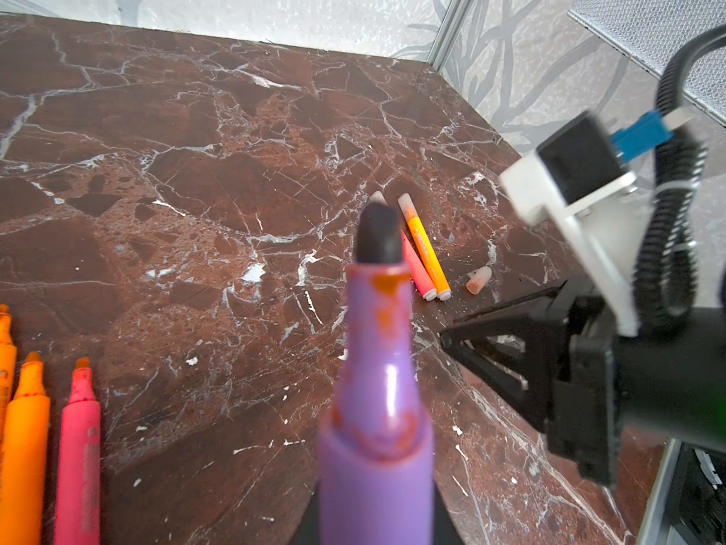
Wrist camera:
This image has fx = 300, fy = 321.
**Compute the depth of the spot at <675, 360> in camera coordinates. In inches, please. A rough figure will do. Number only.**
5

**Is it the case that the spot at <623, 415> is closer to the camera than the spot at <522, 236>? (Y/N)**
Y

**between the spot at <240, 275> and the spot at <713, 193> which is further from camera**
spot at <713, 193>

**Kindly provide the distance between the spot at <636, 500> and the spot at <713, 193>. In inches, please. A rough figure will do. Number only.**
19

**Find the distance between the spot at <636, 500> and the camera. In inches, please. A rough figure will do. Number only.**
10

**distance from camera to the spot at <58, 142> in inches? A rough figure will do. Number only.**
11

